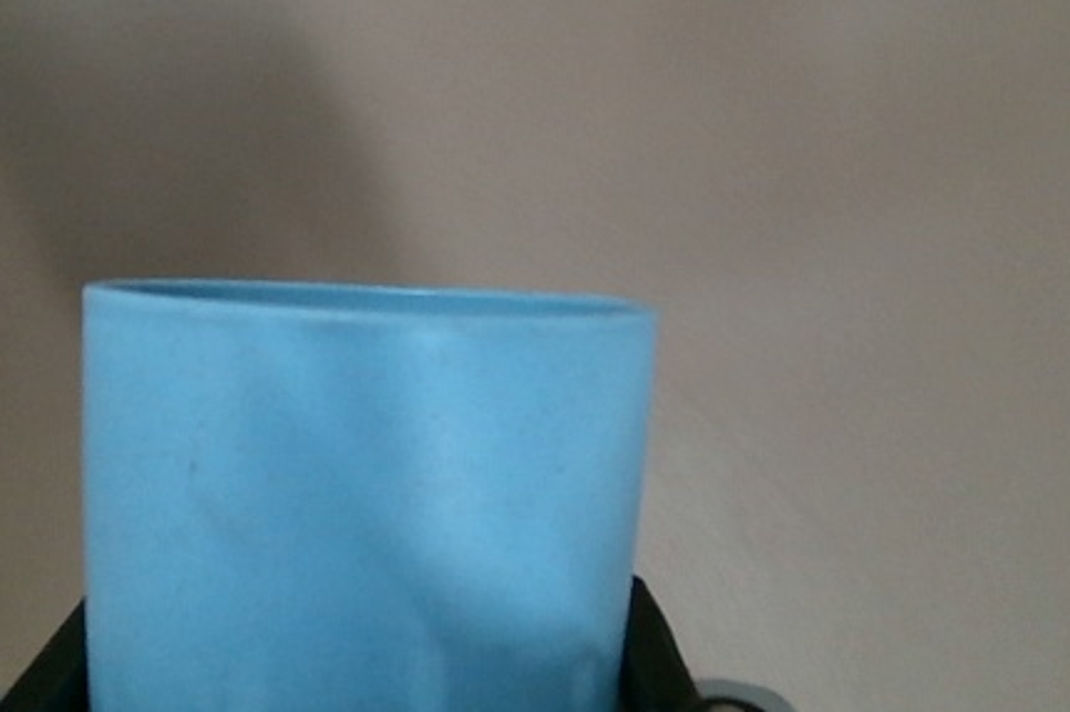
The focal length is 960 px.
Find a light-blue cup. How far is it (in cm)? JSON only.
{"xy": [363, 494], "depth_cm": 9.8}
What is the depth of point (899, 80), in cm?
31.6
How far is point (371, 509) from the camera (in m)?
0.10
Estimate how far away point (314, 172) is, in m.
0.31
